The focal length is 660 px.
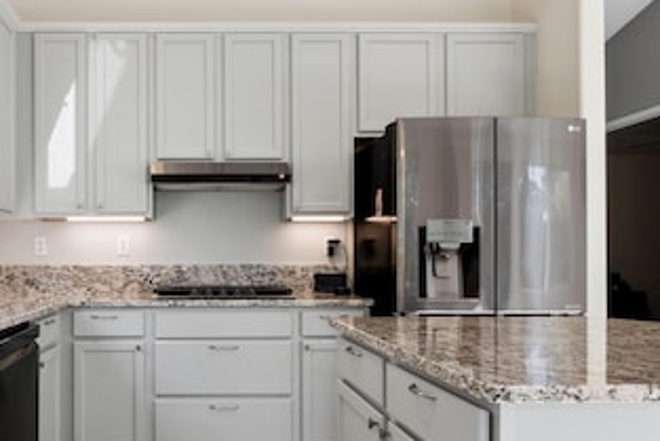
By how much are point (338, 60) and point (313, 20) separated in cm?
48

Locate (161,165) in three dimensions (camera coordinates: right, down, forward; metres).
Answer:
(-0.92, -0.30, 3.48)

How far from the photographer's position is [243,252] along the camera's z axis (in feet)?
13.2

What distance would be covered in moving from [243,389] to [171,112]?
160cm

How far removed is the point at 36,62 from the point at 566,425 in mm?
3347

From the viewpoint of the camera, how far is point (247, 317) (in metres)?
3.44

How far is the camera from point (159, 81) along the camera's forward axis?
3685mm

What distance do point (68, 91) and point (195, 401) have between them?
1880mm

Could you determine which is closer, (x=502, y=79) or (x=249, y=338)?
(x=249, y=338)

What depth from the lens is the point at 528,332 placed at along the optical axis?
1980 millimetres

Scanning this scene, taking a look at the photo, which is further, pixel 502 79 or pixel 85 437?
pixel 502 79

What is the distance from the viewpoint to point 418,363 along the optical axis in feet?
4.80

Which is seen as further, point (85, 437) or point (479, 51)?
point (479, 51)

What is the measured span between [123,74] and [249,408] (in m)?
1.99

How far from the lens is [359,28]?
3.94 meters

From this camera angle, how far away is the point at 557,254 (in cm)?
339

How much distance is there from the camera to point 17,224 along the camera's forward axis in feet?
12.4

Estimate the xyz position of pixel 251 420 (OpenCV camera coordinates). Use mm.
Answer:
(-419, 1060, 3416)

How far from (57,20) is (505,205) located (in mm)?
2807

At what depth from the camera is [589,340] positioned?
182 centimetres

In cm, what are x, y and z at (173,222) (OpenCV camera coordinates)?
(-97, 1, 396)
